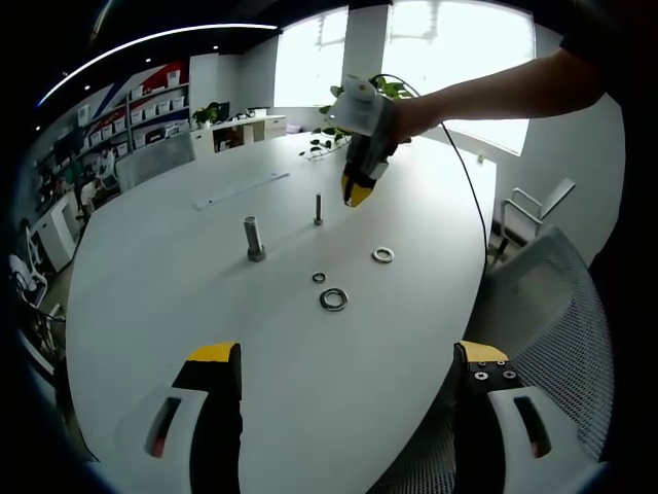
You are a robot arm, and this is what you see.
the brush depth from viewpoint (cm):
Can't see any brush
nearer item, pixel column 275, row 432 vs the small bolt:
pixel column 275, row 432
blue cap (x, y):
Can't see any blue cap
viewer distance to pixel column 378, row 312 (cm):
25.6
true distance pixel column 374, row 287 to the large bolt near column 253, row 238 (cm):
18.4
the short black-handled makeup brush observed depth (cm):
Not in view
